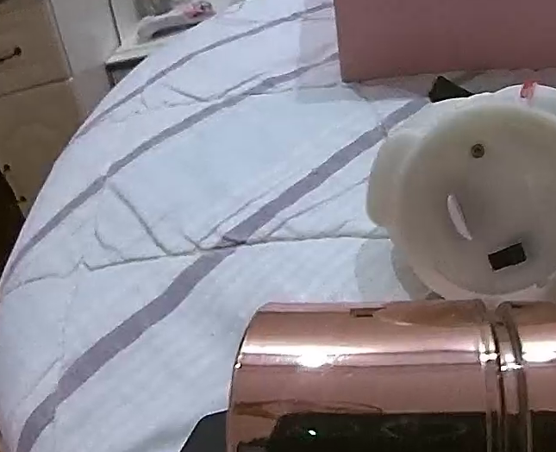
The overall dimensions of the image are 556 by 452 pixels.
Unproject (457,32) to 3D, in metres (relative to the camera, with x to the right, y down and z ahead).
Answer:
(0.074, -0.084, 0.209)

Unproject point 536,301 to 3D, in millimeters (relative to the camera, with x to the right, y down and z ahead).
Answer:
(50, 15, 94)

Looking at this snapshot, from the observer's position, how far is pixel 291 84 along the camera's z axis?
22.8cm

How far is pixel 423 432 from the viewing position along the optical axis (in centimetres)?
7.1

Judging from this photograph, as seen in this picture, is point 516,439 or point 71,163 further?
point 71,163

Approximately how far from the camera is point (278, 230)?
6.08 inches

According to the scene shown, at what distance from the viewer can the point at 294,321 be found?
0.09 m

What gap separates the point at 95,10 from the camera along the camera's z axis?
3.444 feet

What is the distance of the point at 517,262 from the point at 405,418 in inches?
1.67

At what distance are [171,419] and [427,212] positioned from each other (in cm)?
7.3

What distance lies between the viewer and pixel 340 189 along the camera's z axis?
165 mm

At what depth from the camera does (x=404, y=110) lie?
0.642ft

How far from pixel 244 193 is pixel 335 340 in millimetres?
95

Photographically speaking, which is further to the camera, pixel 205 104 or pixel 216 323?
pixel 205 104

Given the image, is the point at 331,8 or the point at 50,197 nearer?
the point at 50,197

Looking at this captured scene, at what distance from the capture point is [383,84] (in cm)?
21.8

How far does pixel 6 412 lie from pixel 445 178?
128mm
